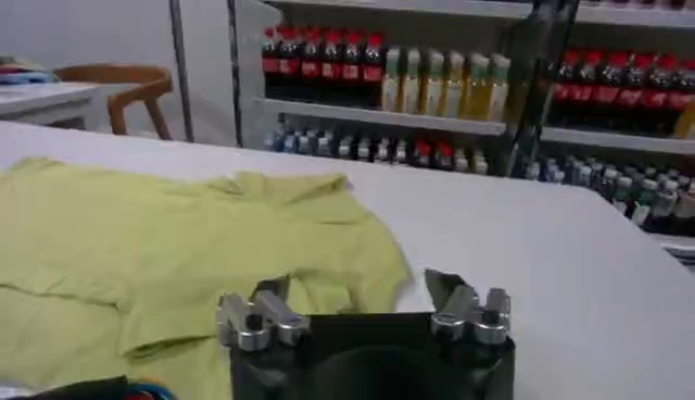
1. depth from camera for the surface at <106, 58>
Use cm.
197 centimetres.
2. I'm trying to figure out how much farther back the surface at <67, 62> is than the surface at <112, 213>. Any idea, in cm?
163 centimetres.
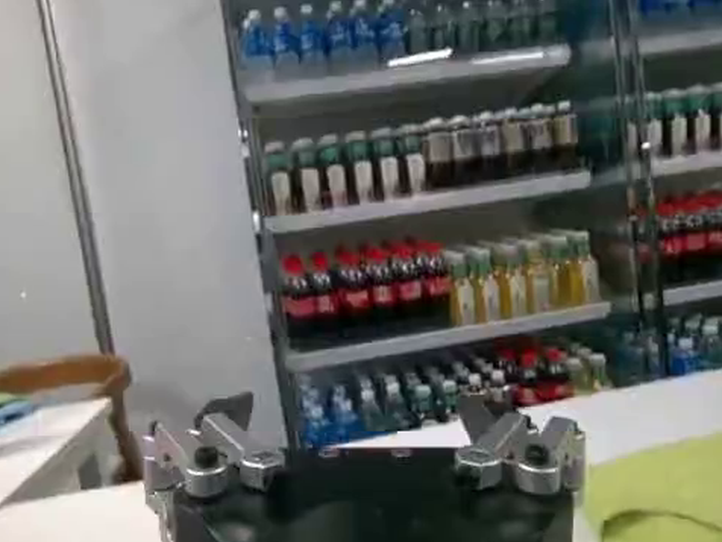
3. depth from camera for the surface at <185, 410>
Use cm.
181 centimetres.
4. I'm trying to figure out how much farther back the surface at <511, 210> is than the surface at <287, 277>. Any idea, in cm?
43 centimetres.
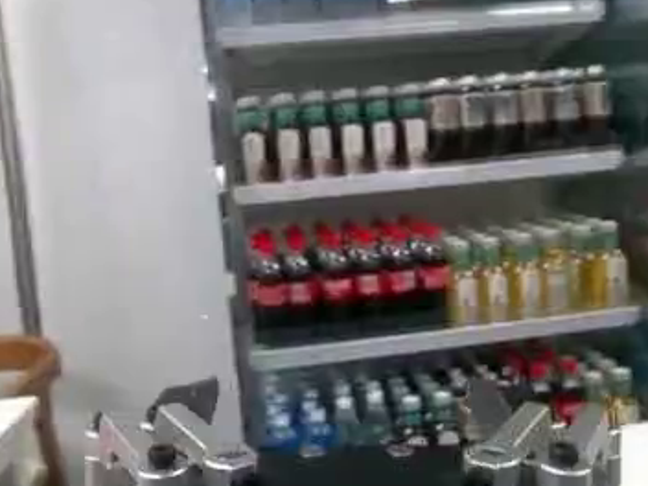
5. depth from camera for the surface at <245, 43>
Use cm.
130 centimetres.
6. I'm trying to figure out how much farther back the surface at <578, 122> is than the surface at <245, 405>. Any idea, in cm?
21 centimetres.
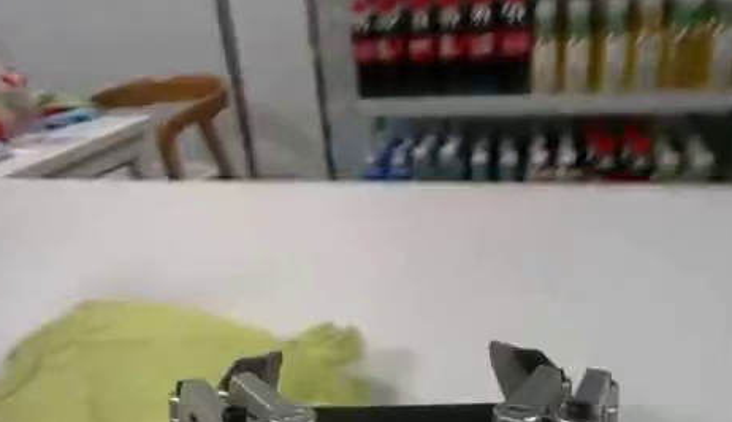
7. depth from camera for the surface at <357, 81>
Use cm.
139 centimetres.
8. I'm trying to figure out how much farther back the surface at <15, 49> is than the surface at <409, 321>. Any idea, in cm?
204 centimetres.
